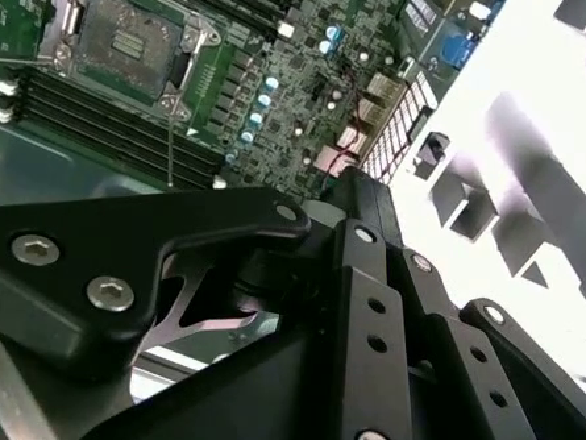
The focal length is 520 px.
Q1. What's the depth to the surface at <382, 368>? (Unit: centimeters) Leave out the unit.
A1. 7.8

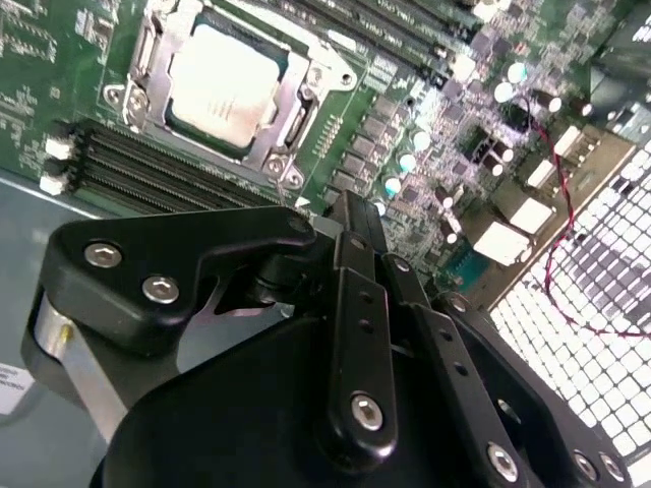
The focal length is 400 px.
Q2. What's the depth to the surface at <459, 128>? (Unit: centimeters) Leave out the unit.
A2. 19.8

